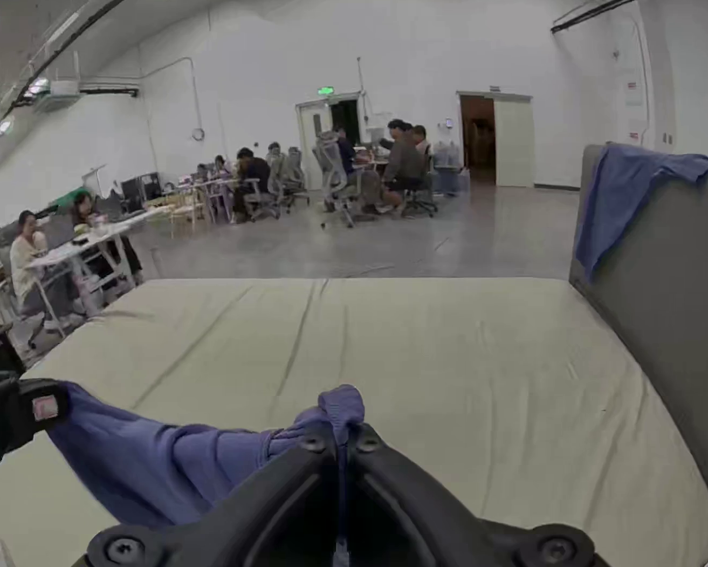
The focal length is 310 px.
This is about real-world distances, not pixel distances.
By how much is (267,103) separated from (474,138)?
15.547 ft

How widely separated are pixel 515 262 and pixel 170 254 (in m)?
4.104

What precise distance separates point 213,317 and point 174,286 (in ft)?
1.498

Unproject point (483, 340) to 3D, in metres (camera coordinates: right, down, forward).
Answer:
(0.337, 0.146, 0.744)

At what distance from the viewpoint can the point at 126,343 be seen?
0.834m

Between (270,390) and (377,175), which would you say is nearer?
(270,390)

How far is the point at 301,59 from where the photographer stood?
18.172 ft

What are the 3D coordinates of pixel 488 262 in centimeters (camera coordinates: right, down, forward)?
(120.2, -19.2, 257.0)

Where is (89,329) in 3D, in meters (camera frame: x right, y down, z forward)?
(-1.074, 0.182, 0.930)

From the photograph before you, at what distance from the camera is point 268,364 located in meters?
0.730

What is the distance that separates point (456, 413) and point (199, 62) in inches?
341.23

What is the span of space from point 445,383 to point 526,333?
307 millimetres

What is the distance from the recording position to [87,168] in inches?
277.01

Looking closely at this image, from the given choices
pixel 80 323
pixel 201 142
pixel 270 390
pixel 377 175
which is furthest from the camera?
pixel 201 142

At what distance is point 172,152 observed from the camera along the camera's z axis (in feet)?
22.414

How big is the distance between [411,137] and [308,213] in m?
1.994

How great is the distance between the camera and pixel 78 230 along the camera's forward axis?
176.6cm

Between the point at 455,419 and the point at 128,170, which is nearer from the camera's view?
the point at 455,419

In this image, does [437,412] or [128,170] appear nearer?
[437,412]

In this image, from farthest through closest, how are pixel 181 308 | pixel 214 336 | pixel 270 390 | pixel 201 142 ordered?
pixel 201 142 → pixel 181 308 → pixel 214 336 → pixel 270 390

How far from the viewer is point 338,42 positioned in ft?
17.358

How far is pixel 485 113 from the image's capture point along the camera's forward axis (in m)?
5.701

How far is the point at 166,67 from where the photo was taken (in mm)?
5739
